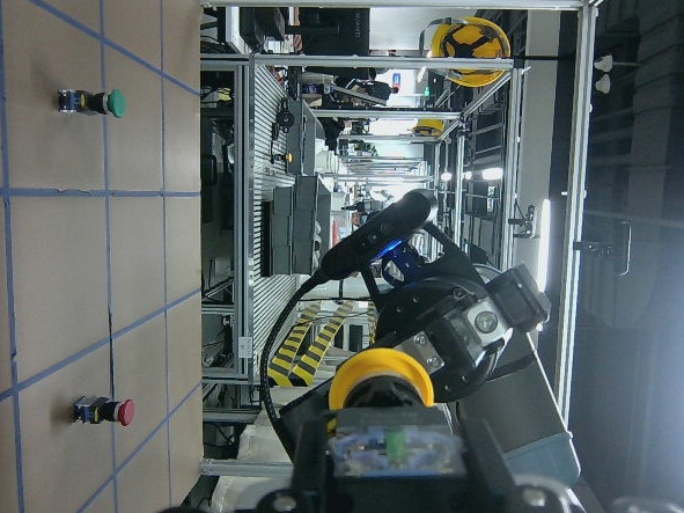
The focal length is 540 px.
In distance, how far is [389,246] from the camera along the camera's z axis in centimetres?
33.6

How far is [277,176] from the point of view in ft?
7.60

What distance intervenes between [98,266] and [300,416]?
2.332ft

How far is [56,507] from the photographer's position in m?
0.76

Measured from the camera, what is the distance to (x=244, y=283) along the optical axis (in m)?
1.95

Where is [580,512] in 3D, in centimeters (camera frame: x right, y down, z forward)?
(5.2, 5.6, 11.6)

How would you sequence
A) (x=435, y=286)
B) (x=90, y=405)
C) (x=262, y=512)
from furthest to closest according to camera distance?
(x=90, y=405), (x=435, y=286), (x=262, y=512)

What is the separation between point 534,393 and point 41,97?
680mm

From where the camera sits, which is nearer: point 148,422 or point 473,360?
point 473,360

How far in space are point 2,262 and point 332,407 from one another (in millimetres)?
595

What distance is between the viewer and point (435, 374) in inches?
9.42

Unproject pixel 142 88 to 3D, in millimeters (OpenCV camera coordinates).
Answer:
(-367, -310, 994)

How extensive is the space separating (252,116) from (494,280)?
1.76 metres

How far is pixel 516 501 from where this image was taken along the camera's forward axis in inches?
4.32

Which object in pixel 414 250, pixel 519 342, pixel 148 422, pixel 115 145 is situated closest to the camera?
pixel 414 250

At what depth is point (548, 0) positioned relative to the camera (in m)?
1.19

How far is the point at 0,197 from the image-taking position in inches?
24.69

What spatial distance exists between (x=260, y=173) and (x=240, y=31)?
0.50 meters

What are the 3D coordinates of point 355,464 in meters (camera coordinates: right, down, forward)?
(0.003, 0.049, 0.127)

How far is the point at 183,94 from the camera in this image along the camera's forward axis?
120.0 centimetres

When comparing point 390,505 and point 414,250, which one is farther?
point 414,250

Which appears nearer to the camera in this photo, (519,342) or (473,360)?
(473,360)

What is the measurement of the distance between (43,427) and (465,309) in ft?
2.27
